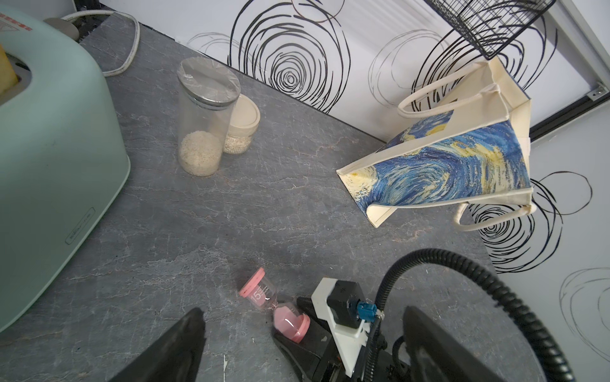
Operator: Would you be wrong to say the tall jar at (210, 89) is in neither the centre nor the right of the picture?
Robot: no
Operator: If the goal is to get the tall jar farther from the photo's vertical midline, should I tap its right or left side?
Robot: right
